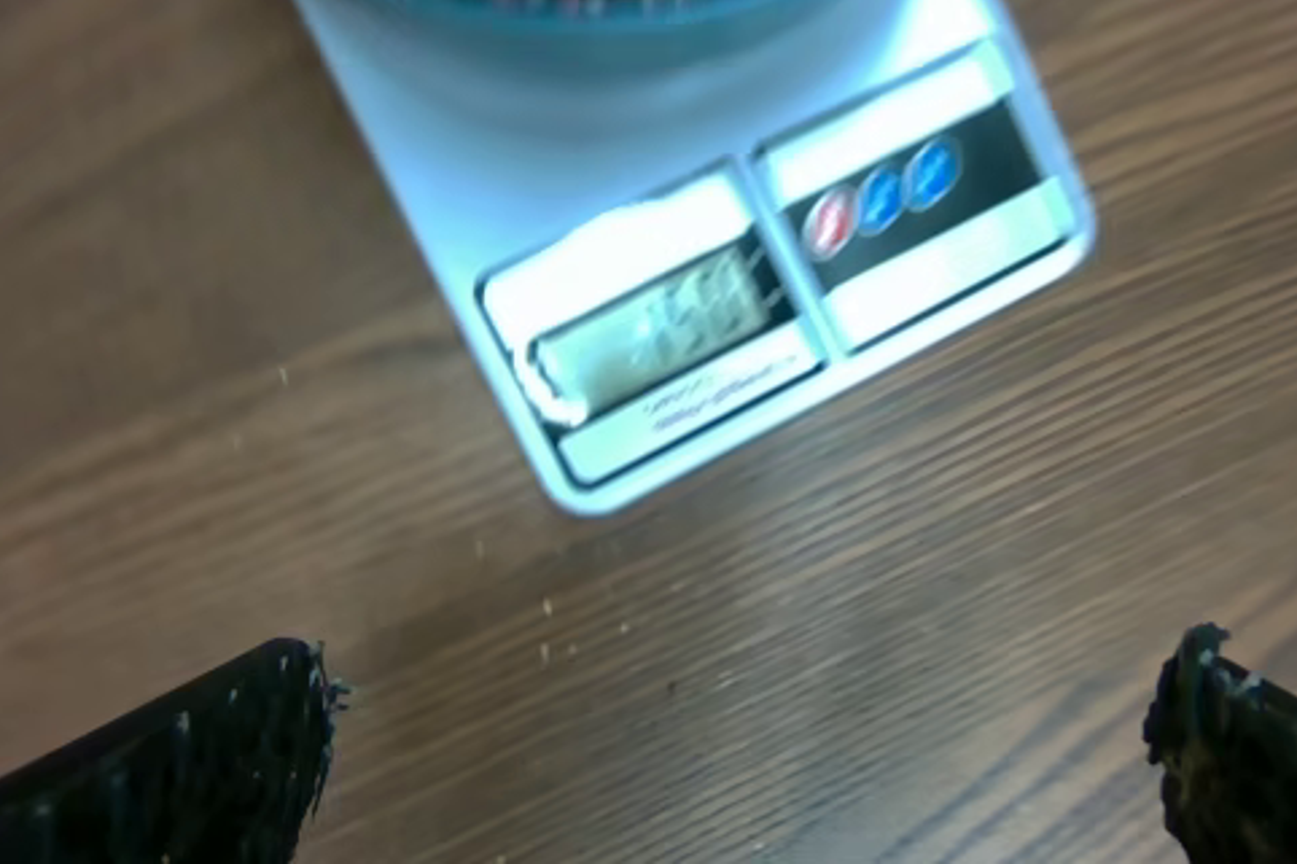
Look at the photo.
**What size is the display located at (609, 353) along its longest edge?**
55 mm

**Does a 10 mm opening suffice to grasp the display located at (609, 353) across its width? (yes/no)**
no

